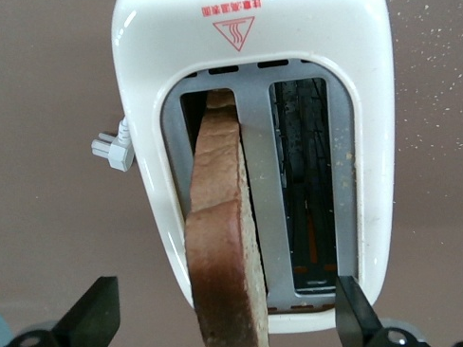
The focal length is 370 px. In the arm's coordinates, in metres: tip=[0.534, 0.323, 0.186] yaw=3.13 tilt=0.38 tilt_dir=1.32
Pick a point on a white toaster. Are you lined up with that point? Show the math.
White toaster: at (249, 27)
Where the gripper would land: (228, 284)
Gap right in the picture ≈ 0.008 m
Gap up in the picture ≈ 0.105 m
Picture right, in the arm's axes = (cos(yaw), sin(yaw)) = (cos(3.13), sin(3.13)) = (-1.000, 0.012)
Picture up, in the arm's axes = (-sin(yaw), cos(yaw)) = (-0.012, -1.000)
Move = gap right · picture right + gap up · picture up = 0.008 · (-1.000, 0.012) + 0.105 · (-0.012, -1.000) = (-0.009, -0.105) m
New position = tip + move = (0.534, 0.323) + (-0.009, -0.105) = (0.525, 0.218) m
Length of the move = √((-0.009)² + (-0.105)²) = 0.105 m
Lined up (within 0.02 m)? 0.105 ≥ 0.02, so no
